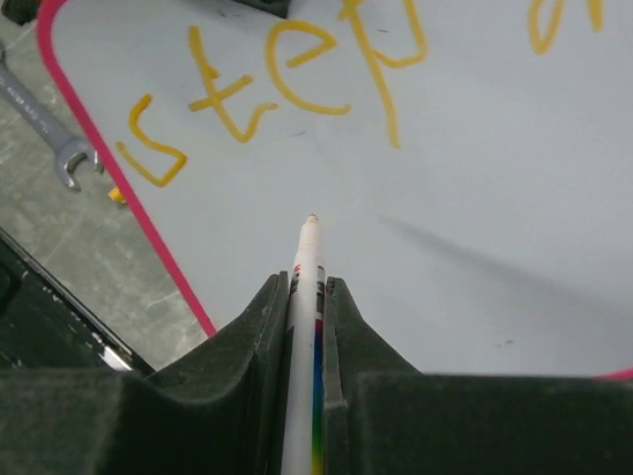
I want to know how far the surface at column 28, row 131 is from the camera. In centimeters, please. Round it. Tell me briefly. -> The estimated depth of the surface at column 28, row 131 from the camera is 46 cm.
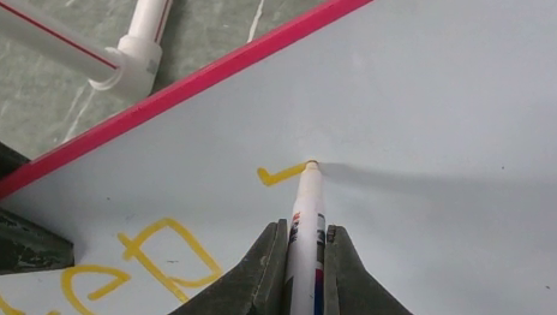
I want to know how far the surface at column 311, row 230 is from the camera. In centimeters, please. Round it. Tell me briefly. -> The estimated depth of the surface at column 311, row 230 from the camera is 13 cm.
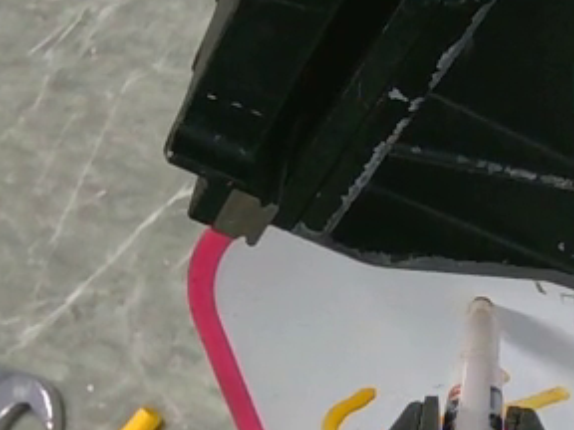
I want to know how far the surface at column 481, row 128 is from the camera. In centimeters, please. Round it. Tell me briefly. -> The estimated depth of the surface at column 481, row 128 from the camera is 13 cm.
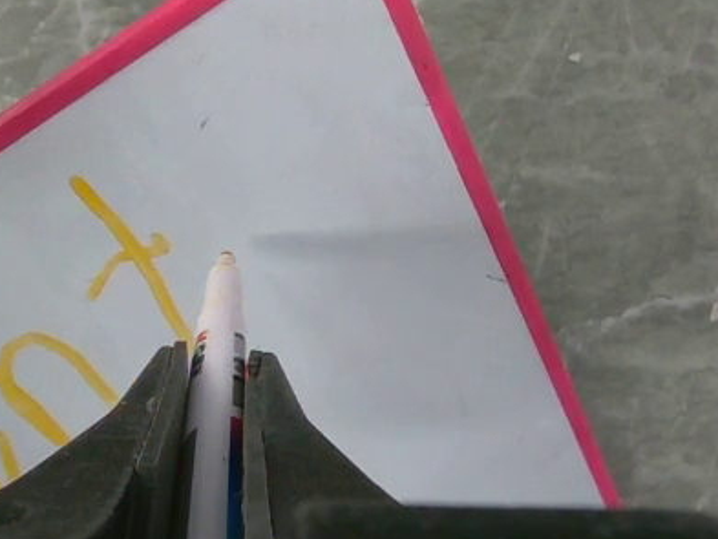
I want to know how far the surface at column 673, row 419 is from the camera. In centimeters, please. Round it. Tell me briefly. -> The estimated depth of the surface at column 673, row 419 from the camera is 37 cm.
